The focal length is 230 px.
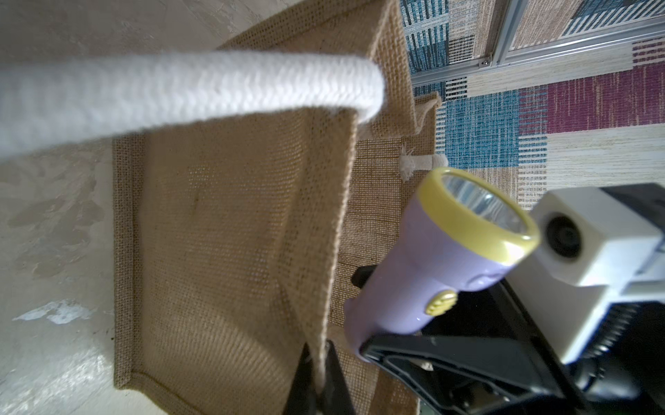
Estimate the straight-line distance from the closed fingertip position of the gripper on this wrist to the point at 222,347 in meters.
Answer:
0.07

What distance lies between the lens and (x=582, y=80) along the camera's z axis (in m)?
0.63

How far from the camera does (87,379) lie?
19.1 centimetres

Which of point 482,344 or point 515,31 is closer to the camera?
point 482,344

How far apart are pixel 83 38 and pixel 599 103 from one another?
3.335ft

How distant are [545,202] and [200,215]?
0.19 meters

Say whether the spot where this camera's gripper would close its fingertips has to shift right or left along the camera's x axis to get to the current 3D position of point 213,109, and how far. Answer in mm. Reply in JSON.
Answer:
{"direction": "left", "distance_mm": 23}

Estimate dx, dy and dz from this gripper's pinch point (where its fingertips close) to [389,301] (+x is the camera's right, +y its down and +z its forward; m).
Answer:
(0.034, -0.002, 0.028)

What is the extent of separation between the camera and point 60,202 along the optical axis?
0.564 feet

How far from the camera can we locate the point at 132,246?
0.656 feet

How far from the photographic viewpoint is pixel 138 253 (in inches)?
7.90

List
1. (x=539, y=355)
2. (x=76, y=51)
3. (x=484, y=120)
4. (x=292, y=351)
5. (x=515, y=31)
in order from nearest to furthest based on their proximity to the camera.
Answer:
(x=292, y=351), (x=539, y=355), (x=76, y=51), (x=515, y=31), (x=484, y=120)

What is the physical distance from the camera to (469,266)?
9.7cm

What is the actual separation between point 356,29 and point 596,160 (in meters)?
0.89

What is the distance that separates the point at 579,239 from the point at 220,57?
6.22 inches

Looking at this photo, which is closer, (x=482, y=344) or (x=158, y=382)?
(x=482, y=344)

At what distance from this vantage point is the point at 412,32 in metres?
0.65

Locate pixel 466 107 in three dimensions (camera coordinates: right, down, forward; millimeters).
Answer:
(459, -295, 759)

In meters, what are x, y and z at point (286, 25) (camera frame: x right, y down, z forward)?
(-0.018, -0.075, 0.104)

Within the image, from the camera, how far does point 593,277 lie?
10.4 cm

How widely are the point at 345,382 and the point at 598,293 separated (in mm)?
137

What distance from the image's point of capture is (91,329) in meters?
0.19

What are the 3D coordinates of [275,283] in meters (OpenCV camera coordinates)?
(-0.021, 0.032, 0.099)

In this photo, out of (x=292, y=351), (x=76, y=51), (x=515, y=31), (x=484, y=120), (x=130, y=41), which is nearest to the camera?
(x=292, y=351)

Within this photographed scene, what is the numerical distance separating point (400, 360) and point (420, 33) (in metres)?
0.78

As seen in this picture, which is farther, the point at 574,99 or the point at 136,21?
the point at 574,99

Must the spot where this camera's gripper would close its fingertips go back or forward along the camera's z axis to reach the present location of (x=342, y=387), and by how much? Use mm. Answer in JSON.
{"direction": "back", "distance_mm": 27}
